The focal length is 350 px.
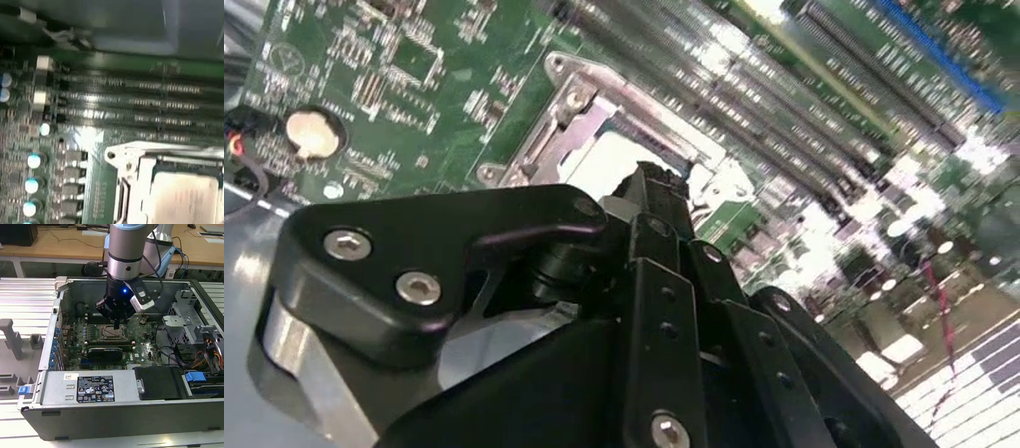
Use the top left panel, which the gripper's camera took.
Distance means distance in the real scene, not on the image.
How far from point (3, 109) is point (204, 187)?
132 millimetres

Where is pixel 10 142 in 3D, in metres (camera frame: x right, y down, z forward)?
(-0.061, 0.019, 0.225)

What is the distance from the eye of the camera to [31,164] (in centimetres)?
21.3

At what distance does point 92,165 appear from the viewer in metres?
0.215

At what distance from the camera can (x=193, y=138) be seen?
0.204 meters

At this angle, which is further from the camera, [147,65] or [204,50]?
[147,65]

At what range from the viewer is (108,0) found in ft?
0.500

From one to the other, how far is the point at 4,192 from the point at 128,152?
0.265 ft

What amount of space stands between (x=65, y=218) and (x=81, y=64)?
0.093 meters

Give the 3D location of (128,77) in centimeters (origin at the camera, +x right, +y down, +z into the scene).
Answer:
(1.1, -2.1, 21.5)

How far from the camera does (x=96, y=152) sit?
215 mm

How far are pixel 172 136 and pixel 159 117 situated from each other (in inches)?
0.55

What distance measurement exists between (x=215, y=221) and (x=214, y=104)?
7.0 cm

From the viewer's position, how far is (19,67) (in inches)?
9.03

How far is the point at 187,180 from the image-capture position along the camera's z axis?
19.6cm

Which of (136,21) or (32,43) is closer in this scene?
(136,21)

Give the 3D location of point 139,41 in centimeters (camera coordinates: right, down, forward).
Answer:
(1.6, -4.0, 20.3)

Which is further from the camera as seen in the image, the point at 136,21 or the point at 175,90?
the point at 175,90

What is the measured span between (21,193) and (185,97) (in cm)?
11.6

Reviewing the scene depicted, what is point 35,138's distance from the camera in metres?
0.223

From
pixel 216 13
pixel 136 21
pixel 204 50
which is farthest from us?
pixel 204 50

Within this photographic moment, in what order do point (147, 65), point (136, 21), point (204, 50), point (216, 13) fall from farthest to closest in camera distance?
point (147, 65)
point (204, 50)
point (136, 21)
point (216, 13)

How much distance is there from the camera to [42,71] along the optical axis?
0.684 ft
